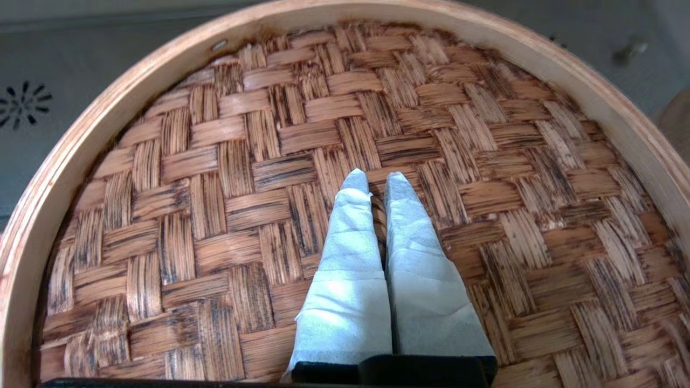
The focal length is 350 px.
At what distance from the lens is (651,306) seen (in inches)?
5.05

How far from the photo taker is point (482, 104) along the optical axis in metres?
0.17

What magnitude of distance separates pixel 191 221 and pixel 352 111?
8.4 cm

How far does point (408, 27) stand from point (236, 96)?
0.336 ft

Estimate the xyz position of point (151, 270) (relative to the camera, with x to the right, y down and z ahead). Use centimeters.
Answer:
(-7.3, 2.6, 13.1)

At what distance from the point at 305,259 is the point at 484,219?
0.233ft

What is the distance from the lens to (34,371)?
0.409 feet

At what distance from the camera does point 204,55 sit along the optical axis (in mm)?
182

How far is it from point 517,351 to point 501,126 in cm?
9.4

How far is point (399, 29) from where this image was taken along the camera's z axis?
192mm

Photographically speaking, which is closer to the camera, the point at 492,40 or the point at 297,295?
the point at 297,295

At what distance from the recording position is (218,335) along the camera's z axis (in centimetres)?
12.1

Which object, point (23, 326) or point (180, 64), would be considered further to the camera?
point (180, 64)

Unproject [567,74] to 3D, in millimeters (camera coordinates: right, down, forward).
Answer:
(106, -60, 166)

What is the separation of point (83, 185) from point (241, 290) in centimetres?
9.1

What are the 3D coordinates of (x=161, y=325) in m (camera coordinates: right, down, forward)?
(-0.066, 0.044, 0.123)

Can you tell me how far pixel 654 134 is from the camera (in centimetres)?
14.9

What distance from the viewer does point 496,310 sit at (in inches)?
4.88

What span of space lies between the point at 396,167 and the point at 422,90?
0.155 ft

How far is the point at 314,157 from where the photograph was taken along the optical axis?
148 millimetres
